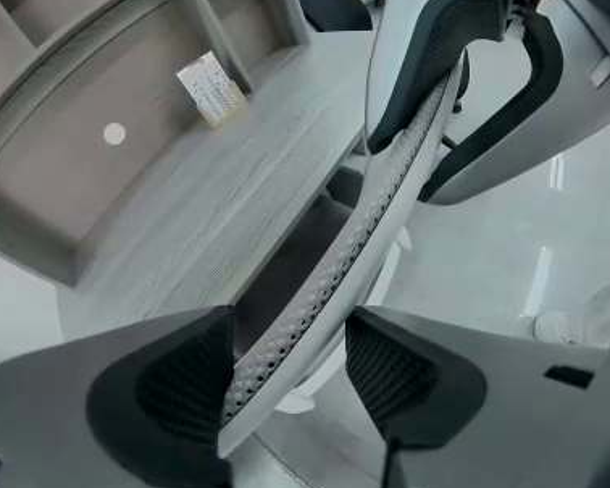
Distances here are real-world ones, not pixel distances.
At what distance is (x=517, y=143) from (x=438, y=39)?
6.3 centimetres

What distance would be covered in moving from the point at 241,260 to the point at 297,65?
0.51 metres

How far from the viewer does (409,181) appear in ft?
0.34

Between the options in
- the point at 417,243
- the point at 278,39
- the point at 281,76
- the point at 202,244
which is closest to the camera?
the point at 202,244

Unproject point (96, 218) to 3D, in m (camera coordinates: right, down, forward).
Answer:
(-0.511, -0.037, 0.487)

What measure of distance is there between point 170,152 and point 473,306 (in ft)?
3.51

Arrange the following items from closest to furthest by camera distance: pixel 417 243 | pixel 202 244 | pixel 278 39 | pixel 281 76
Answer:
pixel 202 244, pixel 281 76, pixel 278 39, pixel 417 243

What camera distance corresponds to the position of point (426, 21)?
0.07m

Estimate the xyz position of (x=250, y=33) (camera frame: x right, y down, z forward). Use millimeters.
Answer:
(-153, -585, 512)

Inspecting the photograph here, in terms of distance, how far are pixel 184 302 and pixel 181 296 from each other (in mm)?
12

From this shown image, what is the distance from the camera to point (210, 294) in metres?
0.32

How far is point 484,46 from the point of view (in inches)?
48.14

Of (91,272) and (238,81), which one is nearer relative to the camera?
(91,272)

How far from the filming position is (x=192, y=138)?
1.648ft

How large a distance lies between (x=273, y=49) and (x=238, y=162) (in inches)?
18.84

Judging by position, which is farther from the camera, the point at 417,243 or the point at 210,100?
the point at 417,243

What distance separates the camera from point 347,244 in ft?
0.34

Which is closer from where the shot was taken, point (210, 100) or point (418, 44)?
point (418, 44)

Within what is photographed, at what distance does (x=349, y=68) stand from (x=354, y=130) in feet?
0.70

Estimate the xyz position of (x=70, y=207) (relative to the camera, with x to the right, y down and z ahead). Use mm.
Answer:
(-540, -54, 425)

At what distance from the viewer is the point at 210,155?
0.45 m

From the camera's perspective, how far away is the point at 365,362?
72mm

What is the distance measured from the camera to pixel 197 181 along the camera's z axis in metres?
0.42
